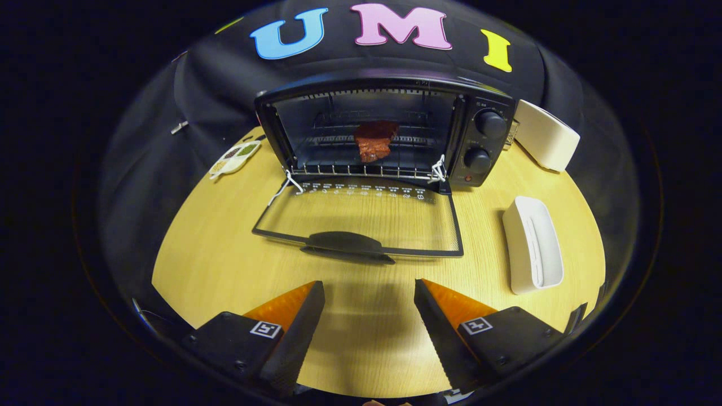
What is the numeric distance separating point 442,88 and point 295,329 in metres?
0.262

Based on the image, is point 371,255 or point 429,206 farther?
point 429,206

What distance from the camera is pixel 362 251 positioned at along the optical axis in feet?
0.599

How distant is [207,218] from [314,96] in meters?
0.362

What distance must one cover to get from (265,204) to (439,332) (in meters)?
0.324

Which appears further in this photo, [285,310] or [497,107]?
[497,107]

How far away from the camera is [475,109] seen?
0.154 meters

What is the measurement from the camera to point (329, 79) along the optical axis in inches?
6.20

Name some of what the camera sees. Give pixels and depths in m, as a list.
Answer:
- oven (384,132): 0.273 m
- dropped door (361,216): 0.255 m

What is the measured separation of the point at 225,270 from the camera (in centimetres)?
21.6

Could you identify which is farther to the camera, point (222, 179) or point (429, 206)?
point (222, 179)

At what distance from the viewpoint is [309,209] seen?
27.2 cm

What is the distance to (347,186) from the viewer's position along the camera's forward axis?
29.3 centimetres

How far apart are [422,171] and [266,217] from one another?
25.4 centimetres

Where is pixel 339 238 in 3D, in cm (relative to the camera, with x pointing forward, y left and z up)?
(19.1, 2.8, -3.3)

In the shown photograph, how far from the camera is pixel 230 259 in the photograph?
8.99 inches

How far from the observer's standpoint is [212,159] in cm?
69.8

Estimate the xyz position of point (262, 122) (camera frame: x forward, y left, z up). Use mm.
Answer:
(205, 148, 145)
